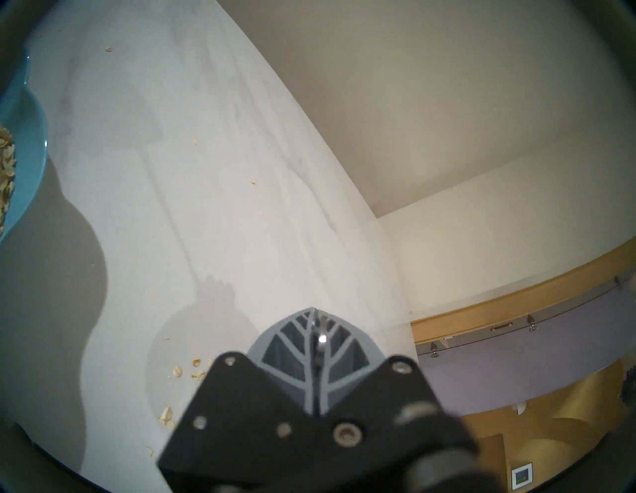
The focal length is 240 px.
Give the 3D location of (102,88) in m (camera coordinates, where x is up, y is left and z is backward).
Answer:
(0.147, 0.197, -0.169)

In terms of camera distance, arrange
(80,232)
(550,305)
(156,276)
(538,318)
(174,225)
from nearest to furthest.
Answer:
1. (80,232)
2. (156,276)
3. (174,225)
4. (550,305)
5. (538,318)

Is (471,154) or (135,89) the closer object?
(135,89)

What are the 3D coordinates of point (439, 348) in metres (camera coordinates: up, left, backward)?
(-0.721, -0.873, -1.630)

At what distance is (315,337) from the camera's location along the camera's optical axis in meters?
0.099

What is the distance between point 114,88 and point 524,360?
88.98 inches

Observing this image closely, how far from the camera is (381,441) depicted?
0.152ft

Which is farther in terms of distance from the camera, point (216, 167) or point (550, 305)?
point (550, 305)

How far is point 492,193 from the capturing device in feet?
3.359

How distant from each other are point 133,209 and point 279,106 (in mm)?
479

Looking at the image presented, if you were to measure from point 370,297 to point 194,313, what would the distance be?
471 mm

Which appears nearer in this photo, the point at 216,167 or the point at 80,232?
the point at 80,232

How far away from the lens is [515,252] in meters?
0.863

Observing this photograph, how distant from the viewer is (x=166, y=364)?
15.3cm

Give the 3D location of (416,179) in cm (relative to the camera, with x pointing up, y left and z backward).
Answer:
(32.8, -48.3, -113.5)

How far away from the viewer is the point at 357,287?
54.2 cm

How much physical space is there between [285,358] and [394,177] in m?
1.163

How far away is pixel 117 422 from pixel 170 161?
0.220m

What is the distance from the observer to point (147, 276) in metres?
0.165

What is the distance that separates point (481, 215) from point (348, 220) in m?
0.728

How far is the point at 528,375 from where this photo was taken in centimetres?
145.1

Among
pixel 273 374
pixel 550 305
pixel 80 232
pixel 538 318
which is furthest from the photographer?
pixel 538 318

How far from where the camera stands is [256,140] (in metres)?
0.384
